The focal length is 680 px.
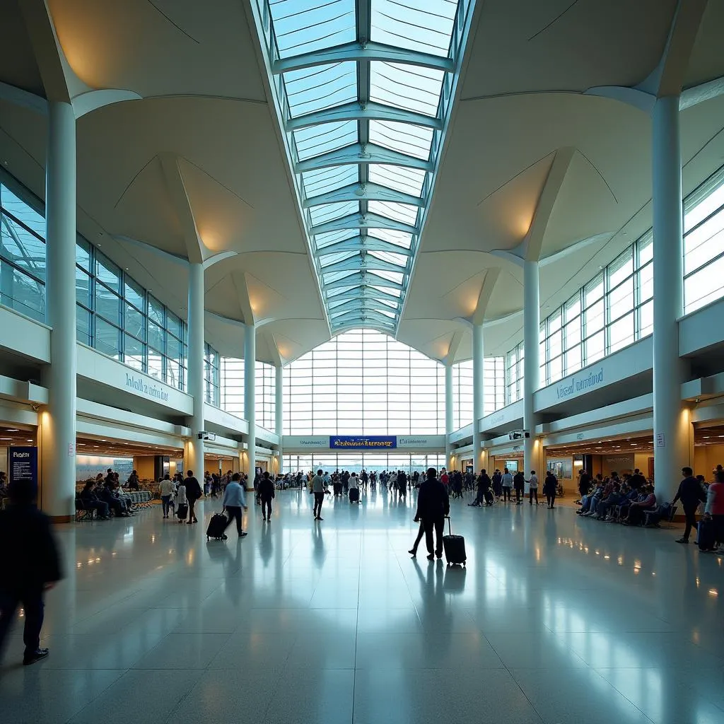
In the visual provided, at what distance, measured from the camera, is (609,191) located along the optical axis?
21.8 m

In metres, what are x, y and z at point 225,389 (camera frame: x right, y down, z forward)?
(-10.60, 2.12, 52.59)

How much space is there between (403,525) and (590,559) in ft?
21.9

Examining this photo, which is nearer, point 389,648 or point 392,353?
point 389,648

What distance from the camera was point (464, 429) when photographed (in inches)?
1813

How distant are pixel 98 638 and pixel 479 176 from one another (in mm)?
18931

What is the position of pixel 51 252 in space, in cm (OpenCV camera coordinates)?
(-682, -242, 1487)

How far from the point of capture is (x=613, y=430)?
2000 centimetres

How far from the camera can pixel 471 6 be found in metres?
14.5

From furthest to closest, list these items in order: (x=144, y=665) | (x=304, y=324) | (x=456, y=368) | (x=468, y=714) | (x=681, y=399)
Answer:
(x=456, y=368), (x=304, y=324), (x=681, y=399), (x=144, y=665), (x=468, y=714)

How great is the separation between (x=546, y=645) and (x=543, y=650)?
162 millimetres

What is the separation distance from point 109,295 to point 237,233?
19.3ft

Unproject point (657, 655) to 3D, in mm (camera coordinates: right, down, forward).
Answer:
(2175, 2159, 4977)

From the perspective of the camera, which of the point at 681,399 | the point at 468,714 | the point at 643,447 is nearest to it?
the point at 468,714

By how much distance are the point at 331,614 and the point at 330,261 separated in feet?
102

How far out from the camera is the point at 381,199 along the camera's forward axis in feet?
87.6

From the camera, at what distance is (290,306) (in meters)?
37.5

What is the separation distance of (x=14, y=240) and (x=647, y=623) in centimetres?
1854

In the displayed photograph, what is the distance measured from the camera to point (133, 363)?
96.1 feet

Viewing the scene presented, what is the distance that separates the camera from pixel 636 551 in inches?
420

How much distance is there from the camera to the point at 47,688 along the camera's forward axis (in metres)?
4.25

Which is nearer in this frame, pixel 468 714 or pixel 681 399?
pixel 468 714

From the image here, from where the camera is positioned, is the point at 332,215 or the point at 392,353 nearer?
the point at 332,215
